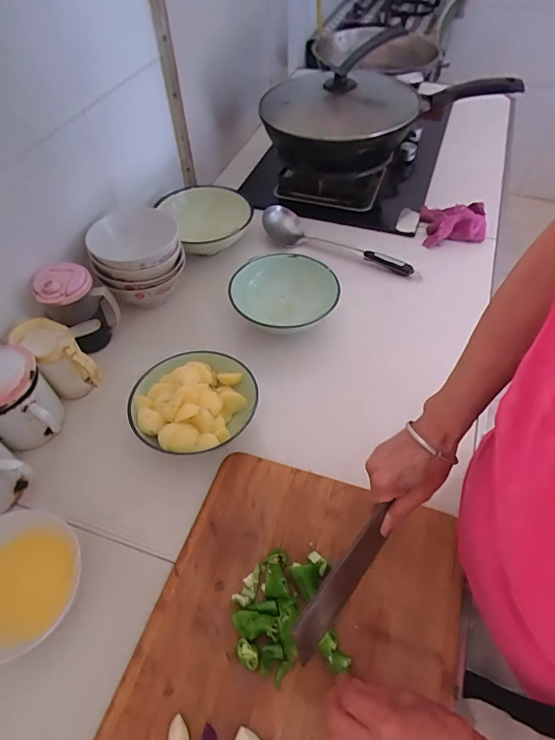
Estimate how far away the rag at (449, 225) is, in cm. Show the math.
Edges: (419, 222), (485, 215)
Physical size ~ 13.8 cm
Size in the image = sqrt((485 - 419)**2 + (222 - 215)**2) = 66 px
Focal length ~ 420 px
Distance = focal length * physical size / size in the image = 420 * 13.8 / 66 = 87.8 cm
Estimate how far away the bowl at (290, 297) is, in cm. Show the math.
Edges: (227, 292), (340, 292)
Physical size ~ 19.4 cm
Size in the image = 340 - 227 = 113 px
Distance = focal length * physical size / size in the image = 420 * 19.4 / 113 = 72.1 cm
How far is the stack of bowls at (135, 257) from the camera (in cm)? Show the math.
Edges: (140, 206), (140, 307)
Physical size ~ 18.0 cm
Size in the image = 307 - 206 = 101 px
Distance = focal length * physical size / size in the image = 420 * 18.0 / 101 = 74.9 cm
